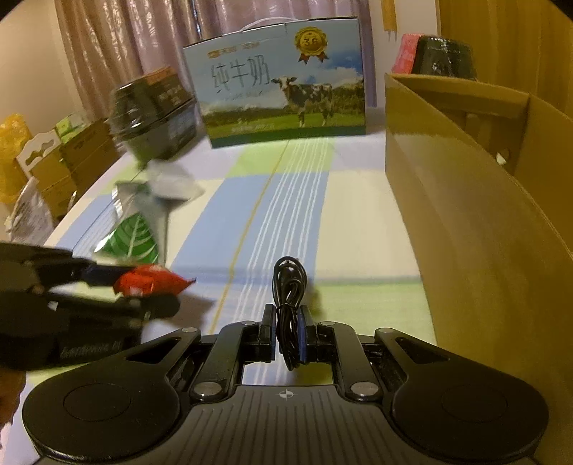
camera-to-point x=292, y=158 distance	373 mm
range offset point x=295, y=190 behind point x=260, y=311	107 mm
camera-to-point x=85, y=138 distance	889 mm
